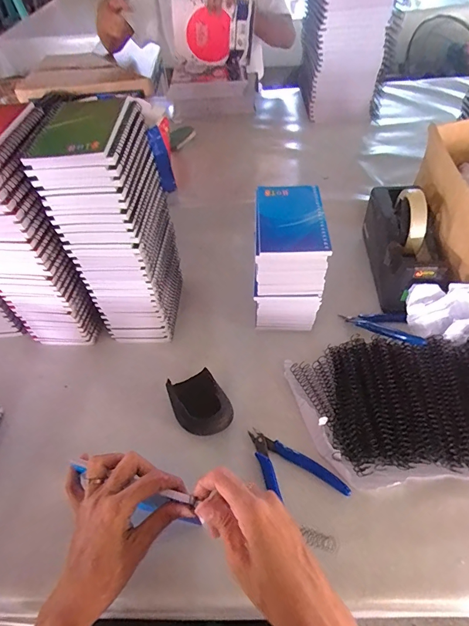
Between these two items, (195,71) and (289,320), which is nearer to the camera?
(289,320)

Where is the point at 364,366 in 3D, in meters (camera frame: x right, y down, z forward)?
(0.165, 0.068, 0.480)

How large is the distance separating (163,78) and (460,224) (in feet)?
3.467

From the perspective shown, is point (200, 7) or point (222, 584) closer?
point (222, 584)

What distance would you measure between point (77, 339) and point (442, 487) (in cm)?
49.6

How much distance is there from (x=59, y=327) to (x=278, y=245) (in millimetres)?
321

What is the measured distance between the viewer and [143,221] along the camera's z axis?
42.9cm

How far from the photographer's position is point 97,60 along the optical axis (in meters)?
1.001

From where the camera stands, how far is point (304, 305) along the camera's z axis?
19.21 inches

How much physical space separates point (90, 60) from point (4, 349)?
2.779 ft

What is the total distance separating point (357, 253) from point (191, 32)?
645 millimetres

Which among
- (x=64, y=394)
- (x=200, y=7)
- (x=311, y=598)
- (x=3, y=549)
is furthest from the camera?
(x=200, y=7)

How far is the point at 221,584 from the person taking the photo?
0.363 meters

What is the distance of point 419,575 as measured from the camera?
35.7cm

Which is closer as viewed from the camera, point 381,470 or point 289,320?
point 381,470

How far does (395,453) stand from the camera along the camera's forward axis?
41.6cm

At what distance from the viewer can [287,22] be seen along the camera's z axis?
0.973m

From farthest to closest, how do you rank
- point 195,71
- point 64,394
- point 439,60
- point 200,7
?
point 439,60
point 195,71
point 200,7
point 64,394

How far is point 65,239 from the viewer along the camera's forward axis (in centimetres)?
41.7

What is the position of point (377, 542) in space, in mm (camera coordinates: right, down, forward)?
(142, 228, 375)

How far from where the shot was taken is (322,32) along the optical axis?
2.541ft

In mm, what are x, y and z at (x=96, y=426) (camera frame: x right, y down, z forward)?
(-174, 143, 476)

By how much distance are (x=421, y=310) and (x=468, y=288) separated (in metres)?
0.059
